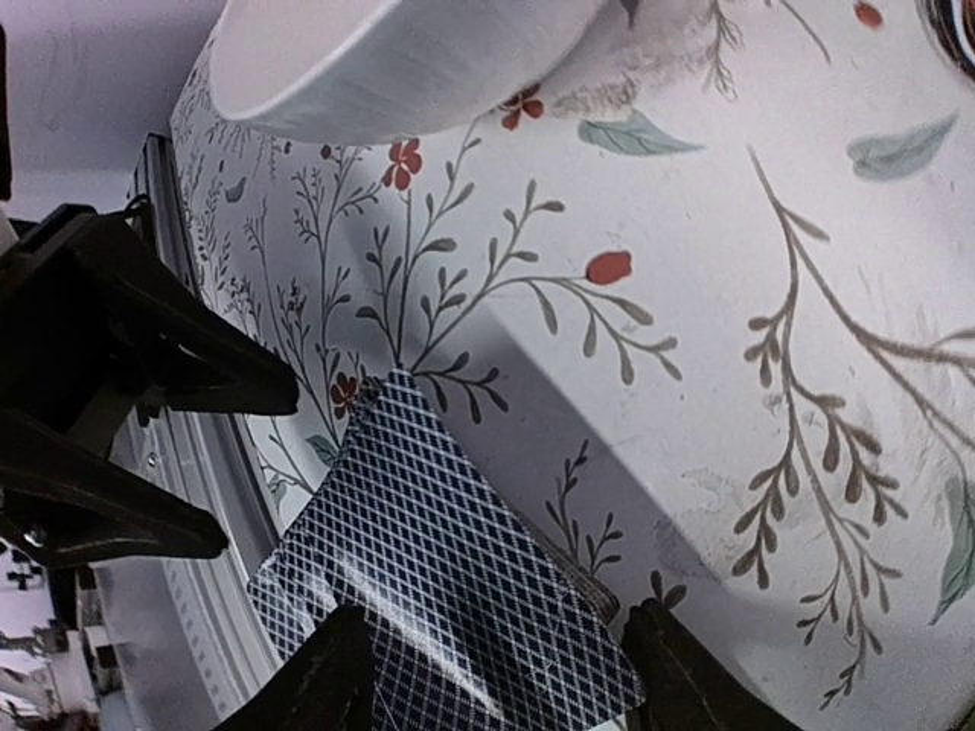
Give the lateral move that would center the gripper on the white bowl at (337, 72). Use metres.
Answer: left: 0.026 m
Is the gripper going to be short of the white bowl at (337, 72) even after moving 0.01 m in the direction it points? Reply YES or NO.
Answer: YES
